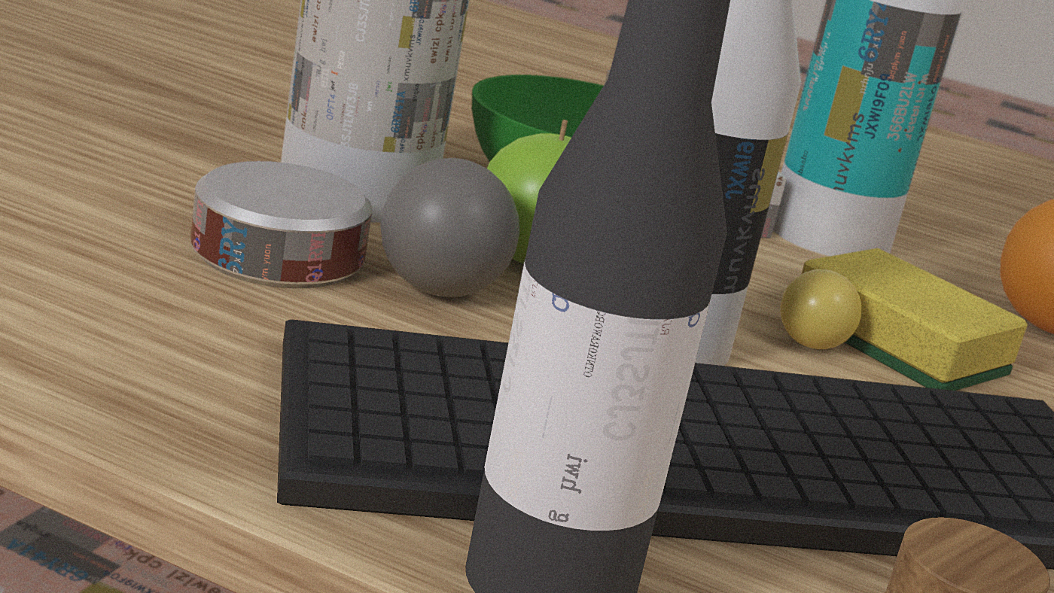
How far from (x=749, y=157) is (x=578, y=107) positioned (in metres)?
0.294

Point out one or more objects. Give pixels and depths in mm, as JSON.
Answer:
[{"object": "keyboard", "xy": [726, 459], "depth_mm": 589}, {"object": "sponge", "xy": [925, 322], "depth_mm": 728}]

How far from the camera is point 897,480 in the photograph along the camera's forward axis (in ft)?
1.964

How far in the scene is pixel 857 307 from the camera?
2.415 feet

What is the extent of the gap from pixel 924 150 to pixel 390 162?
52.4 centimetres

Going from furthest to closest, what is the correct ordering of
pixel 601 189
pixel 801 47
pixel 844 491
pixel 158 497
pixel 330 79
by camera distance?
pixel 801 47
pixel 330 79
pixel 844 491
pixel 158 497
pixel 601 189

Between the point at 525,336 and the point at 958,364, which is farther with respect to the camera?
the point at 958,364

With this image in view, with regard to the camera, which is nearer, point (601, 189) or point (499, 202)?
point (601, 189)

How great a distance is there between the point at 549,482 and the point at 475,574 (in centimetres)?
5.3

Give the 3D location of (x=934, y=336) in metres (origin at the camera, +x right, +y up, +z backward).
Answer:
(0.197, -0.019, -0.724)

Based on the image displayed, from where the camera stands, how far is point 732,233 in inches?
26.54

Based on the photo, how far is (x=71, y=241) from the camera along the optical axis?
2.324 feet

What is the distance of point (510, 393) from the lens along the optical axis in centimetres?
47.7

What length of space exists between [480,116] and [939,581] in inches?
16.98

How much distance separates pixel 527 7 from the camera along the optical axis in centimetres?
488.4

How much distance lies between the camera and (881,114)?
0.852 meters

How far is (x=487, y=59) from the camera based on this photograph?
1.167m

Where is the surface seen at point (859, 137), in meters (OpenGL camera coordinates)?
(0.190, 0.091, -0.858)
